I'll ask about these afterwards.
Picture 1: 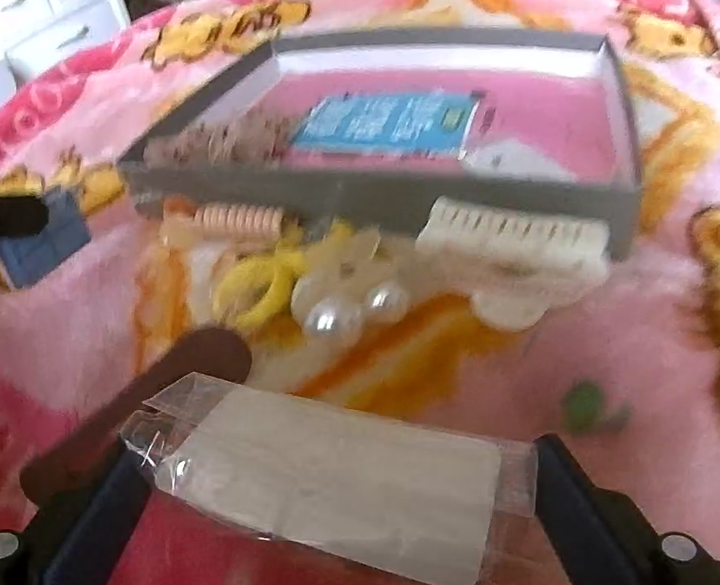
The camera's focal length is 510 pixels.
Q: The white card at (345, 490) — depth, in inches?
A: roughly 4.1 inches
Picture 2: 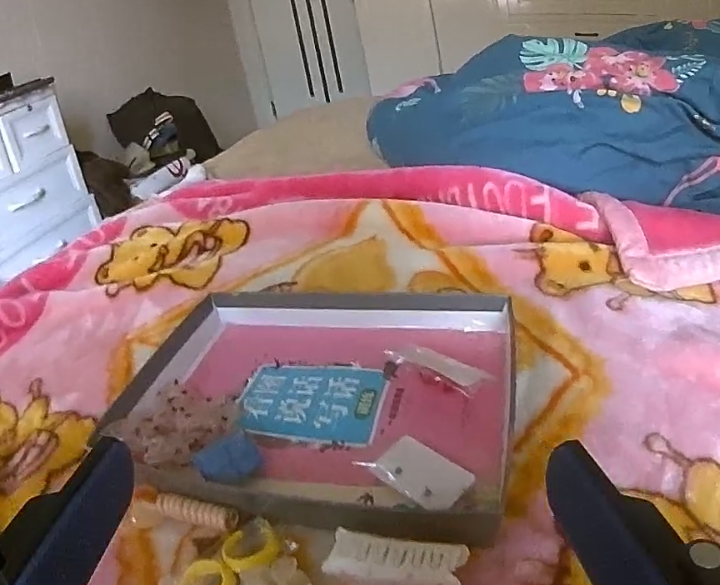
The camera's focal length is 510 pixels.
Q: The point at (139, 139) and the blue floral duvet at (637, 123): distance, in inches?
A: roughly 83.0 inches
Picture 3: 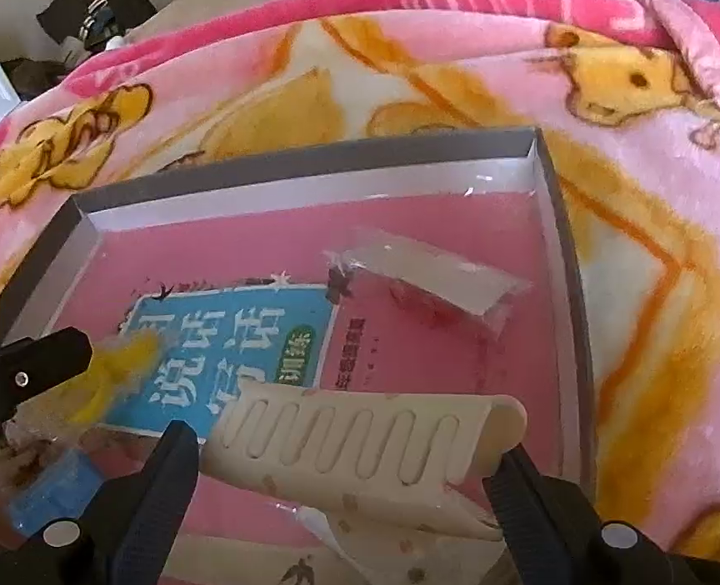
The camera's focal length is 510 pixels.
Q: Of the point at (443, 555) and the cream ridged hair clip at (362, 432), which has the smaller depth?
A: the cream ridged hair clip at (362, 432)
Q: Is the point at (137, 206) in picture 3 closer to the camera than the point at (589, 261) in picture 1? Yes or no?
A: no
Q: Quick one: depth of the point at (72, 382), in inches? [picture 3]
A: roughly 8.3 inches
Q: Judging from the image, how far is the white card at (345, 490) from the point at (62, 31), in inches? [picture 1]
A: roughly 64.0 inches
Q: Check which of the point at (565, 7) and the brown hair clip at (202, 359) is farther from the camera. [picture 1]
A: the point at (565, 7)
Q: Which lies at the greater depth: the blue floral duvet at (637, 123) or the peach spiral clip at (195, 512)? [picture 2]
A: the blue floral duvet
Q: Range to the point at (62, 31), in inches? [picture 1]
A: roughly 46.9 inches
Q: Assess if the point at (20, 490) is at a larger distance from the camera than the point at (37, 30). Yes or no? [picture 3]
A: no
